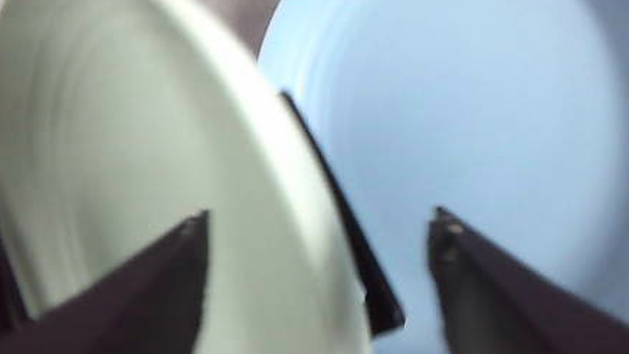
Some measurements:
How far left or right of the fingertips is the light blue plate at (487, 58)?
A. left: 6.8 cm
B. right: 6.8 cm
B
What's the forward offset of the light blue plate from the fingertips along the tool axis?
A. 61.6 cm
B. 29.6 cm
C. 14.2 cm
C
